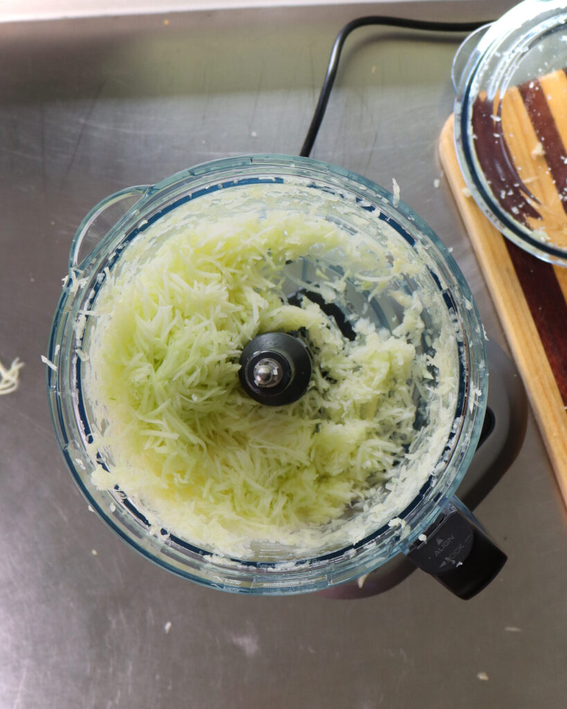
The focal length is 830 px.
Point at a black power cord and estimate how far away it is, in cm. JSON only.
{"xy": [341, 41], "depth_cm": 44.5}
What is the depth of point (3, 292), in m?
0.458
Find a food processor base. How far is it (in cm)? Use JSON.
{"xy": [478, 471], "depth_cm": 41.4}
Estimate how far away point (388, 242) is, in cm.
37.9
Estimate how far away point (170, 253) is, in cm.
37.1
